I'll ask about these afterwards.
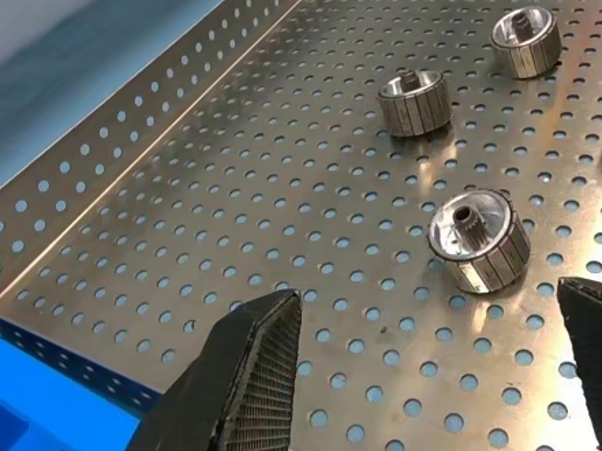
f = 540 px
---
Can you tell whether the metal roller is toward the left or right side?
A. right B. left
A.
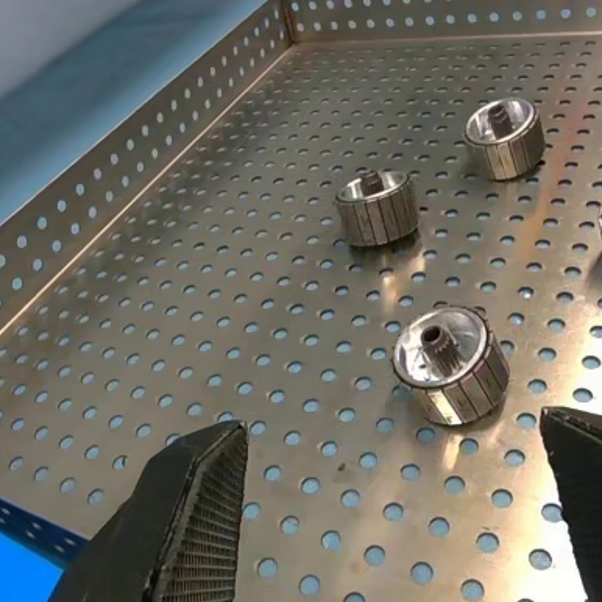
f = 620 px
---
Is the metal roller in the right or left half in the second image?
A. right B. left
A.
